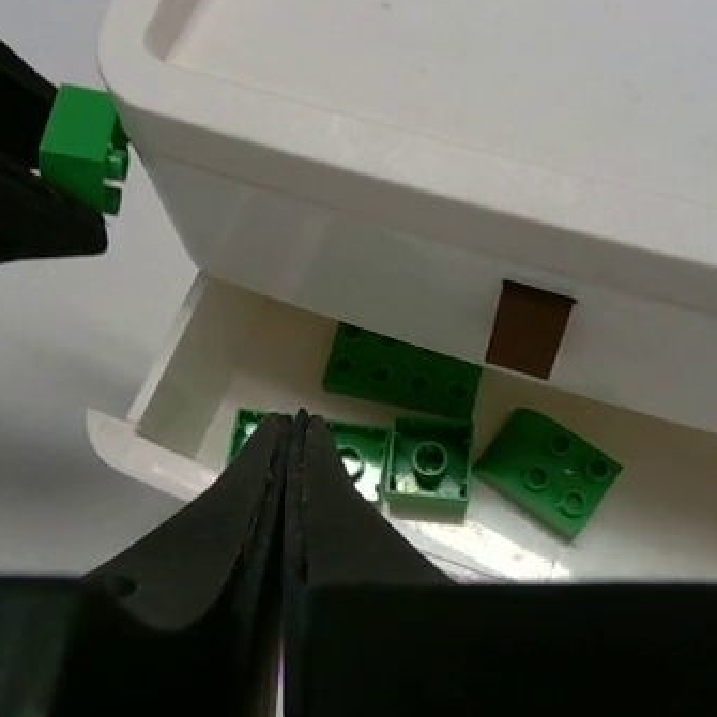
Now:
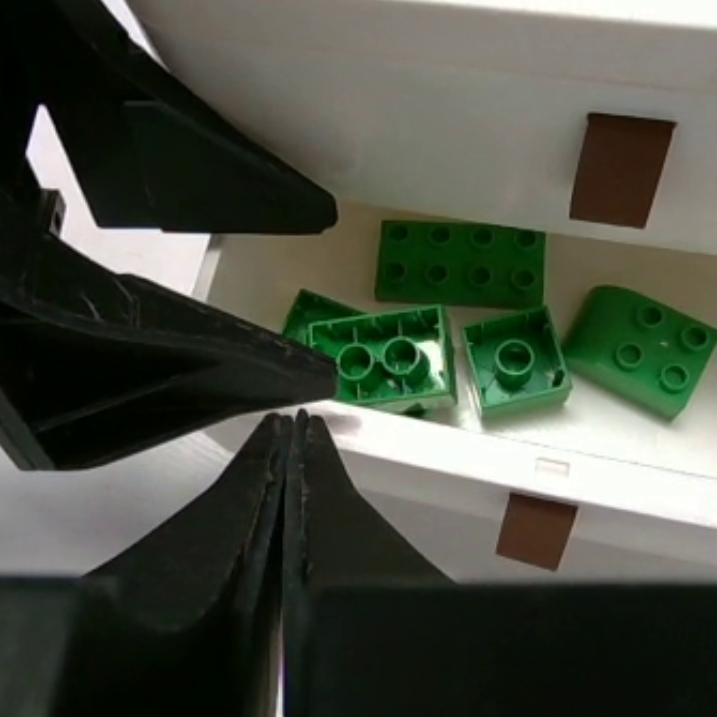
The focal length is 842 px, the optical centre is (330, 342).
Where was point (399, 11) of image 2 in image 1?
[357, 181]
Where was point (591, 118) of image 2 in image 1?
[506, 284]
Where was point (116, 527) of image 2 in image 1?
hidden
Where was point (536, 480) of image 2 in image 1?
hidden
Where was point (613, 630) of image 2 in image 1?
on the gripper
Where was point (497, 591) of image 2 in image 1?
on the gripper
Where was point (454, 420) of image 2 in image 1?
hidden
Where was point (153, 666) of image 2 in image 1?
on the gripper
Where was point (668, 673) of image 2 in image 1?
on the gripper
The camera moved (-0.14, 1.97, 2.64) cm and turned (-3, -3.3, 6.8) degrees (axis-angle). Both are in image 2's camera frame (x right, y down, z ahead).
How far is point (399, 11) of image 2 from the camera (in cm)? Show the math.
Same point in image 1: (357, 181)
Lens distortion: small
Without the rotation = (357, 181) rotated by (3, 3.3, -6.8) degrees = (384, 129)
Shift in y = 129 - 11 = 118 px
Pixels from centre = 129 - 342 = -213 px
Depth = (focal length × move down - pixels from centre × move ahead) / shift = (842 × 1.97 - (-213) × 2.64) / 118 = (1658.74 - (-562.32)) / 118 = 2221.06 / 118 = 18.8 cm
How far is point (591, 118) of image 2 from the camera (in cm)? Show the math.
Same point in image 1: (506, 284)
Lens distortion: small
Without the rotation = (506, 284) rotated by (3, 3.3, -6.8) degrees = (547, 215)
Shift in y = 215 - 118 = 97 px
Pixels from centre = 215 - 342 = -127 px
Depth = (focal length × move down - pixels from centre × move ahead) / shift = (842 × 1.97 - (-127) × 2.64) / 97 = (1658.74 - (-335.28)) / 97 = 1994.02 / 97 = 20.6 cm
